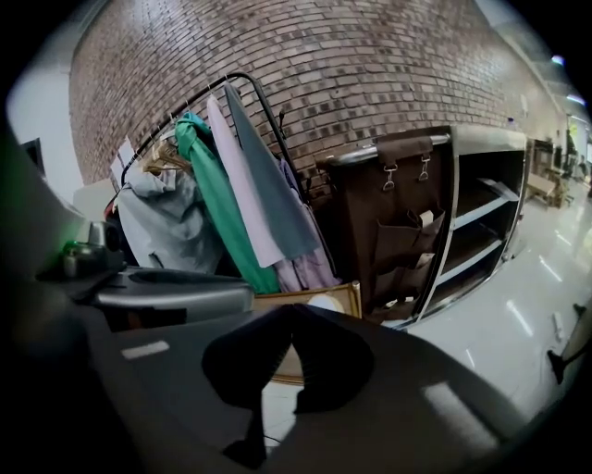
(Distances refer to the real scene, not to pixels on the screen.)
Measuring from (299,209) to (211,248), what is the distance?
0.700 m

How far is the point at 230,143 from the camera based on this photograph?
0.991 ft

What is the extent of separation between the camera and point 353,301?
407 millimetres

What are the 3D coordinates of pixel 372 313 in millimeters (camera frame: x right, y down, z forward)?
(368, 372, 573)

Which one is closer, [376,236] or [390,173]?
[390,173]

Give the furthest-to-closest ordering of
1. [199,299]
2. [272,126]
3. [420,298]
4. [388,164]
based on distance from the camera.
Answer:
1. [420,298]
2. [272,126]
3. [388,164]
4. [199,299]

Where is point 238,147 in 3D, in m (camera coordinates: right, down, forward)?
(-0.150, -0.230, 0.315)

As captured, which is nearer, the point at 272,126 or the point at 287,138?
the point at 272,126

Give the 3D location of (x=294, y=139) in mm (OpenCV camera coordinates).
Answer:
(-5, -505, 647)

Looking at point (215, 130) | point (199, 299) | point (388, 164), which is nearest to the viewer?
point (199, 299)

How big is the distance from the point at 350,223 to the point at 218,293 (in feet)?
1.233

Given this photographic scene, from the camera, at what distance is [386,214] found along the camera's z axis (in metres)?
0.331

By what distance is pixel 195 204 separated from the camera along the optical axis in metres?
0.713

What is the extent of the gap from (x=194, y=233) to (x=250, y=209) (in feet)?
1.792

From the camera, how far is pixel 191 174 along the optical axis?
709mm

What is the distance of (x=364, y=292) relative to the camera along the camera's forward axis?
514mm

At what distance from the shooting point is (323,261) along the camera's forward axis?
1.728 feet

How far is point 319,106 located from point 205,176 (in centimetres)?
65.3

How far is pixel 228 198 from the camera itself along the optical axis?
0.374 meters

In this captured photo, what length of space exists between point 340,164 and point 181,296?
0.351 m

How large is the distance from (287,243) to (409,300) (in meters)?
0.548

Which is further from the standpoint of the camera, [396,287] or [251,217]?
[396,287]

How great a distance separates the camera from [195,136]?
1.008 feet
